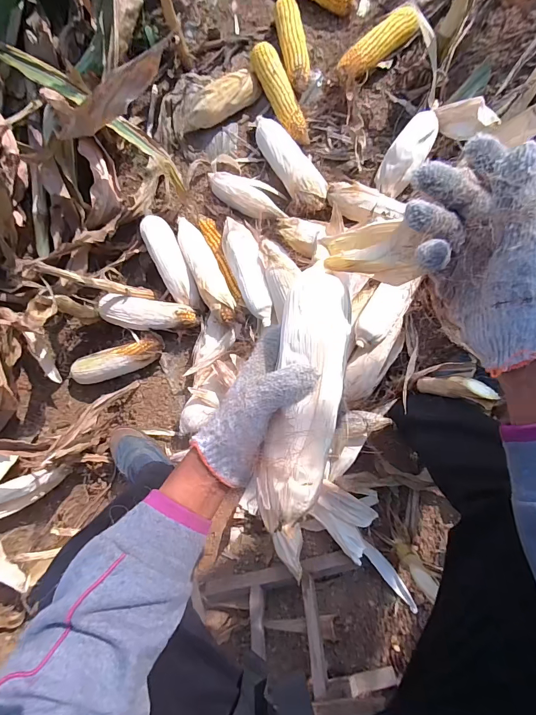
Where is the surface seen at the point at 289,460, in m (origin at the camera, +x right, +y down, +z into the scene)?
(0.017, 0.081, 0.283)

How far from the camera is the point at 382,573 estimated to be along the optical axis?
0.69m

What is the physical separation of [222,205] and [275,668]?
91.5 centimetres

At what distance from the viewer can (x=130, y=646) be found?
25.1cm

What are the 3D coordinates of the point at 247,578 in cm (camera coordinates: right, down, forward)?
(-3.9, 42.9, 70.2)

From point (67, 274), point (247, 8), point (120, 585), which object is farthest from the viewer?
point (247, 8)

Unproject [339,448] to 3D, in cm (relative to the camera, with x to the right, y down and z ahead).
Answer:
(13.3, 16.9, 67.2)

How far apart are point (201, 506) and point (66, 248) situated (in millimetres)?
638

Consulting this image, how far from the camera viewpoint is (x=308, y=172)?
0.71m

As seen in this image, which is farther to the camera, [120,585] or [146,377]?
[146,377]

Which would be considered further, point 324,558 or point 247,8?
point 247,8

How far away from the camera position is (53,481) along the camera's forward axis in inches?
29.39

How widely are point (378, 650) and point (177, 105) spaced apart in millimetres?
1199

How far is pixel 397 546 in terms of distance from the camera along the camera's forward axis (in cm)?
67.0

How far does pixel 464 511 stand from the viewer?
1.301ft

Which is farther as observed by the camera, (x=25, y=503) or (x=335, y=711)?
(x=25, y=503)

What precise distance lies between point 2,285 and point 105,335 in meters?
0.21

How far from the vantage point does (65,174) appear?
0.71 metres

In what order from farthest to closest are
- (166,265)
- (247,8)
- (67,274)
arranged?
(247,8)
(166,265)
(67,274)

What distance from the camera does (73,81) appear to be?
63.4 cm

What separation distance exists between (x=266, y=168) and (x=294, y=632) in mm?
955

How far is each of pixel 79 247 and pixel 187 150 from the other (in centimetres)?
32.2

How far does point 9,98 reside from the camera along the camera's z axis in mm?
715
